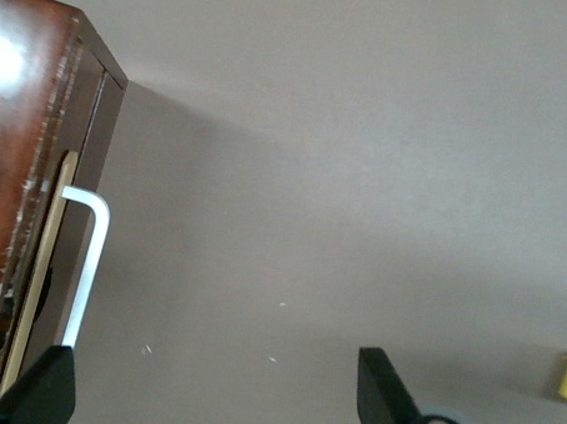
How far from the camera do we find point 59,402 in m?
0.140

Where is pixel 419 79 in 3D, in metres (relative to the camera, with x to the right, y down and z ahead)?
(0.132, -0.131, 0.480)

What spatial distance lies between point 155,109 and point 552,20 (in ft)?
1.340

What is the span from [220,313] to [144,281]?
0.079 m

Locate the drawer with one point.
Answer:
(64,261)

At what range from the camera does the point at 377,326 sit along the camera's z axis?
497mm

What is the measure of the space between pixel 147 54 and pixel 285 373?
331 millimetres

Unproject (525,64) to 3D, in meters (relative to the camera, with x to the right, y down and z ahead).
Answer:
(0.244, -0.150, 0.500)

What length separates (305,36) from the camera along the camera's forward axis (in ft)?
1.485

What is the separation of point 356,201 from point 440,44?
176mm

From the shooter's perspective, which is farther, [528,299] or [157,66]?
[528,299]

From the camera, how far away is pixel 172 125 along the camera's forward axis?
0.437 meters

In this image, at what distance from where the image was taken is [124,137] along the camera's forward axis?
0.429 metres

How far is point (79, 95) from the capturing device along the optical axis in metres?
0.254

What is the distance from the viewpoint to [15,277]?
240 mm

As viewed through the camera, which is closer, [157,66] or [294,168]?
[157,66]

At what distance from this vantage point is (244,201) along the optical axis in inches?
18.04

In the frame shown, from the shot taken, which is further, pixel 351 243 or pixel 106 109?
pixel 351 243
